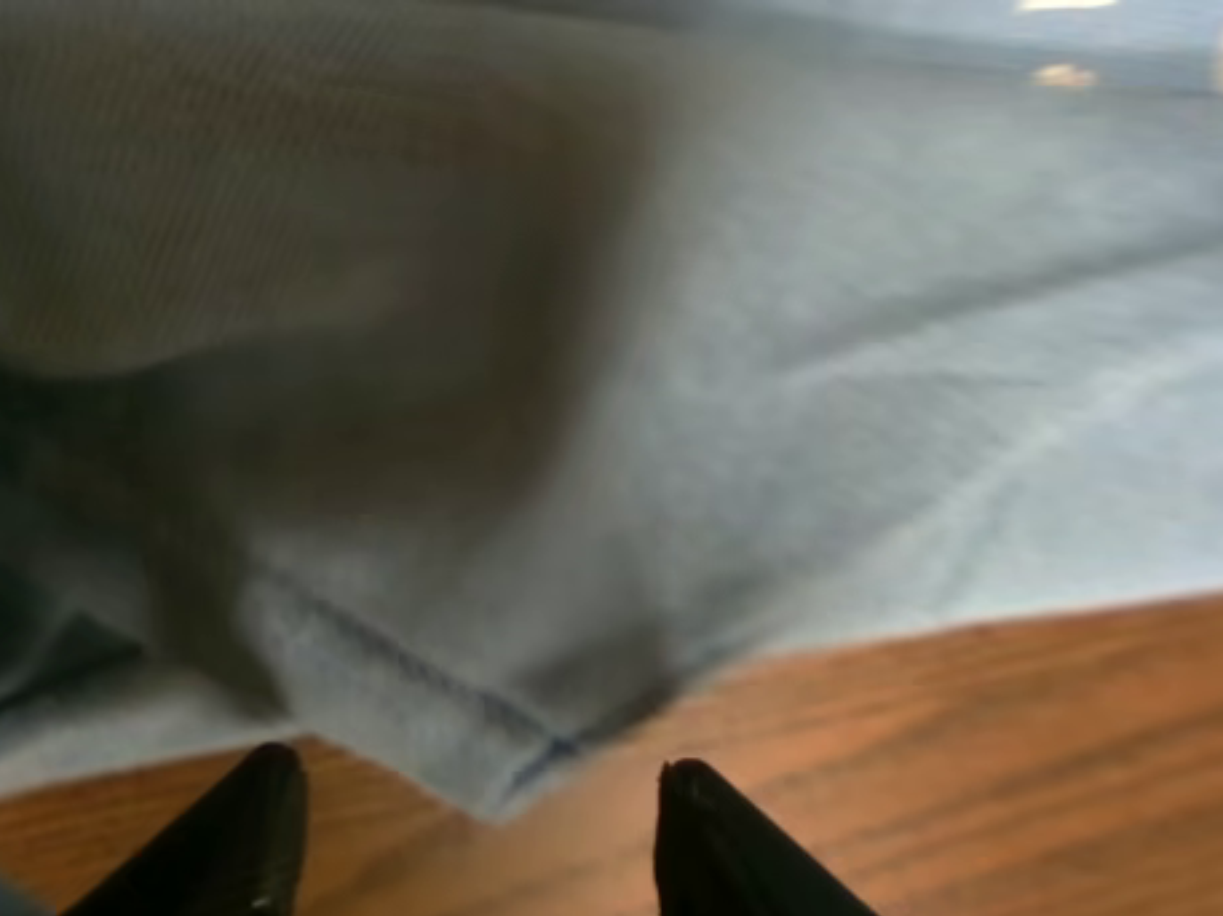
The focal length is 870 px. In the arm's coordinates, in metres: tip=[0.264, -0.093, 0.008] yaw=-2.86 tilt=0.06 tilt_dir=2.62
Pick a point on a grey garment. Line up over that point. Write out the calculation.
Grey garment: pixel (480, 362)
Spot straight below the gripper: (475, 670)
Gap right in the image ≈ 0.000 m
Gap up in the image ≈ 0.042 m
Image right, in the arm's axes = (cos(yaw), sin(yaw)) = (cos(-2.86), sin(-2.86)) = (-0.961, -0.278)
Image up, in the arm's axes = (-sin(yaw), cos(yaw)) = (0.278, -0.961)
Move = gap right * image right + gap up * image up = 0.000 * (-0.961, -0.278) + 0.042 * (0.278, -0.961) = (0.012, -0.040) m
New position = tip + move = (0.264, -0.093) + (0.012, -0.040) = (0.276, -0.133) m
Length of the move = sqrt(0.012^2 + (-0.040)^2) = 0.042 m
Already lined up (within 0.02 m)? 0.042 >= 0.02, so no
